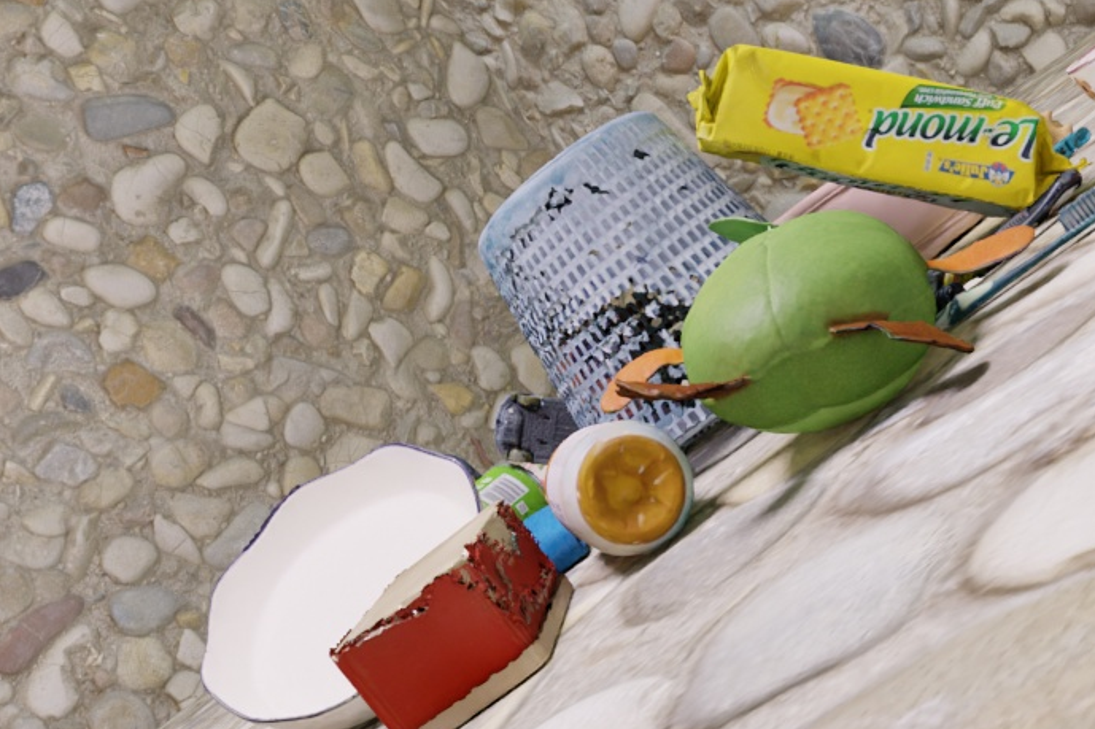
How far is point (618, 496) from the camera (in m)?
0.76
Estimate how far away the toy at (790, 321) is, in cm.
70.5
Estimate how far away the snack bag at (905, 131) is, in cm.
93.0
